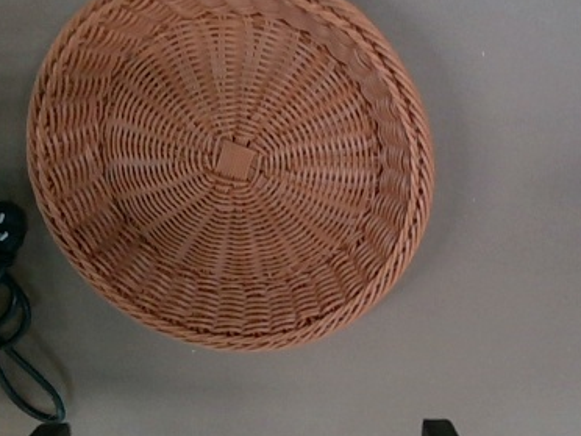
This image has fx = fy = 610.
Does this frame include the basket?
=> Yes.
Compute the depth of the spot at (377,197) in camera coordinates. I need it in inches. No need to be exact. Number only.
=> 18
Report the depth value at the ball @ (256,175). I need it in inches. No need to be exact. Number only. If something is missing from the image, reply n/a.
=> n/a
what is distance of the spot at (244,199) to the camera
I need it in inches. No need to be exact. Number only.
=> 19
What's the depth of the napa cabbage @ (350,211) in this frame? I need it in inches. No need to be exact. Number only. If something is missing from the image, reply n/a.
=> n/a
